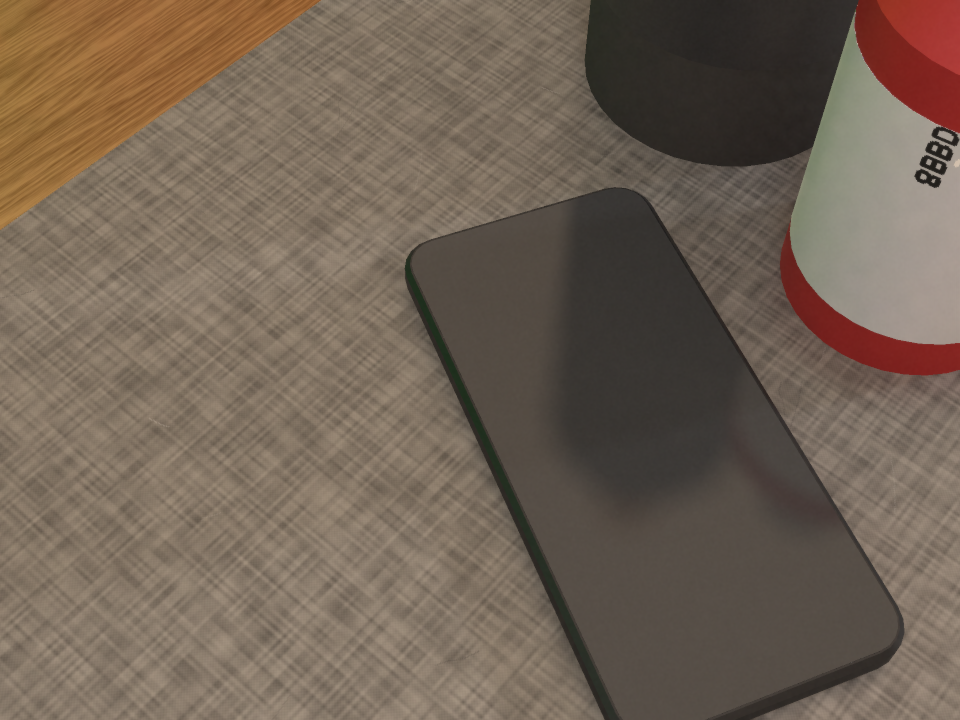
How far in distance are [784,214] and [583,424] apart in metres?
0.104

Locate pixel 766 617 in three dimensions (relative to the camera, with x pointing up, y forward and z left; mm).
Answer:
(-62, 324, -69)

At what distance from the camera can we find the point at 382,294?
1.275 ft

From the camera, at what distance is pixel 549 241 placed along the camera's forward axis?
390 millimetres

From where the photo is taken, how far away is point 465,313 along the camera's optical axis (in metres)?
0.375

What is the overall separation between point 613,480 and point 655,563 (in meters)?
0.025

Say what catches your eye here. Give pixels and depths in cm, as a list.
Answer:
- phone (648, 466): 34.8 cm

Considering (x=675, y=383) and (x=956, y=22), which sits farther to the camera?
(x=675, y=383)

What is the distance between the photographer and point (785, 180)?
41.6 centimetres

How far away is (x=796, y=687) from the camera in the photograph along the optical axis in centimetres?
31.5

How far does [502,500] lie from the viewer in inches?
13.81

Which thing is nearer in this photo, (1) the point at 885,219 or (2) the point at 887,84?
(2) the point at 887,84

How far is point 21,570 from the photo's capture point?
33.8cm

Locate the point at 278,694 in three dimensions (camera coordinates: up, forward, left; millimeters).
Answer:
(-80, 320, 48)

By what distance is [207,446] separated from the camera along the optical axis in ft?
1.177

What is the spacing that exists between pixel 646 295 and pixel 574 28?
0.121 meters

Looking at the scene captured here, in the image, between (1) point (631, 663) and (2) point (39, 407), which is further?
(2) point (39, 407)

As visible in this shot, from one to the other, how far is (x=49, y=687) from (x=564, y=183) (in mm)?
207
